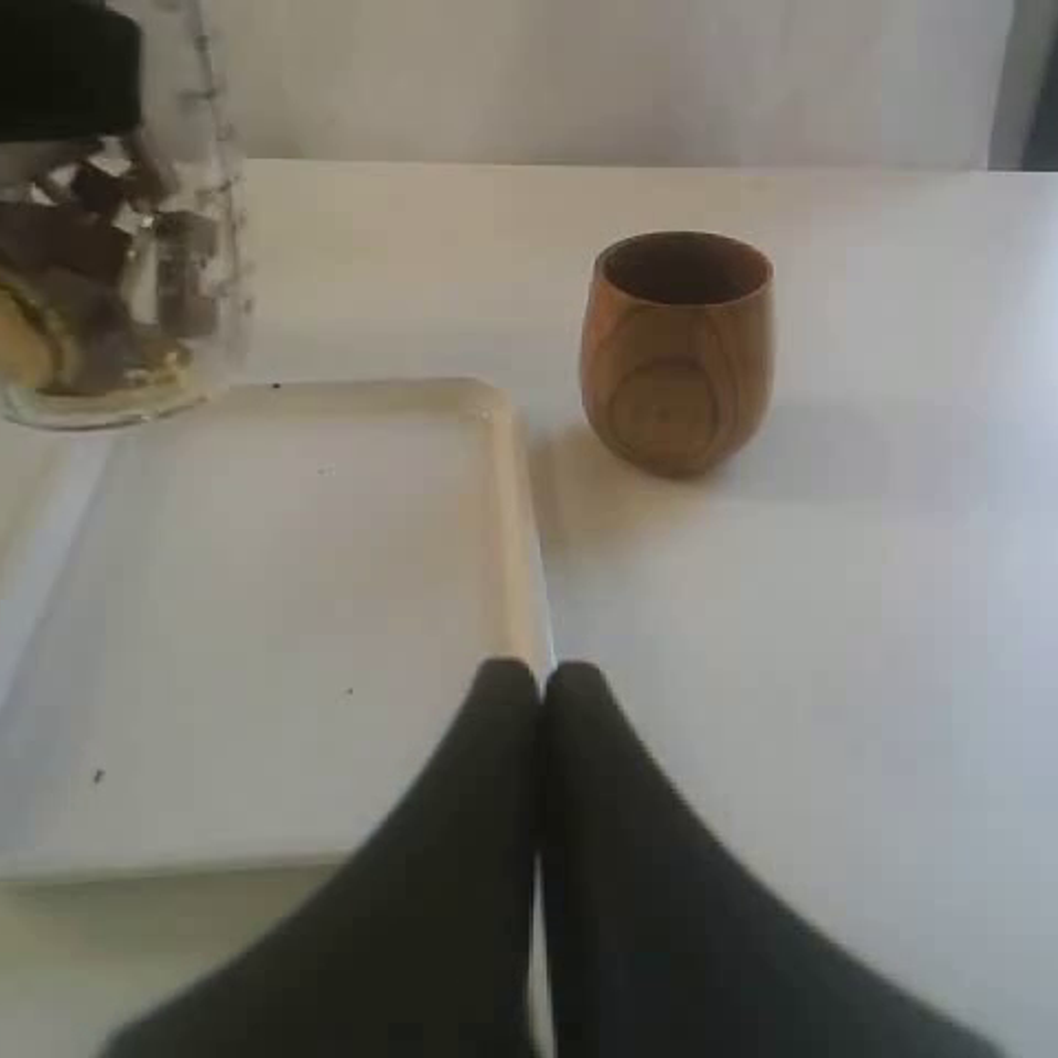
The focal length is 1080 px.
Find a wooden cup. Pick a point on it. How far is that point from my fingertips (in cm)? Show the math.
Where the fingertips would meet: pixel (540, 785), depth ≈ 12.0 cm
Wooden cup: pixel (682, 355), depth ≈ 41.3 cm
Forward = object depth - fingertip depth = 41.3 - 12.0 = 29.3 cm
Right of the fingertips ≈ 5.8 cm
Down from the fingertips ≈ -8.1 cm
Straight-line distance = sqrt(forward^2 + right^2 + down^2) = sqrt(29.3^2 + 5.8^2 + (-8.1)^2) = 30.9 cm
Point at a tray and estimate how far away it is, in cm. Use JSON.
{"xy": [267, 620], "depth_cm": 38.1}
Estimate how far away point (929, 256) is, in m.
0.631
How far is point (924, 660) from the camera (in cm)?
36.5
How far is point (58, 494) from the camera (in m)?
0.432
